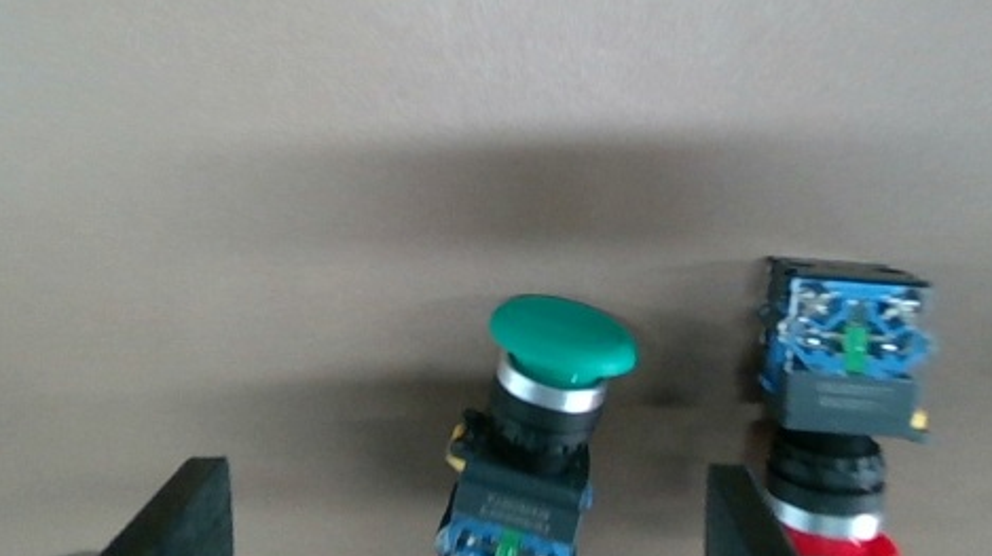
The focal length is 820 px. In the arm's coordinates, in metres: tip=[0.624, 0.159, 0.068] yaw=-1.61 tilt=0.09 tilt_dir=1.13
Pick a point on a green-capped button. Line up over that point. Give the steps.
Green-capped button: at (563, 343)
Where the gripper would land: (499, 409)
Error right in the image ≈ 0.016 m
Error up in the image ≈ 0.017 m
Image right, in the arm's axes = (cos(yaw), sin(yaw)) = (cos(-1.61), sin(-1.61)) = (-0.039, -0.999)
Image up, in the arm's axes = (-sin(yaw), cos(yaw)) = (0.999, -0.039)
Move = error right × image right + error up × image up = 0.016 × (-0.039, -0.999) + 0.017 × (0.999, -0.039) = (0.016, -0.017) m
New position = tip + move = (0.624, 0.159) + (0.016, -0.017) = (0.640, 0.142) m
Length of the move = √(0.016² + (-0.017)²) = 0.023 m
Lined up to begin with (within 0.02 m)? 0.023 ≥ 0.02, so no
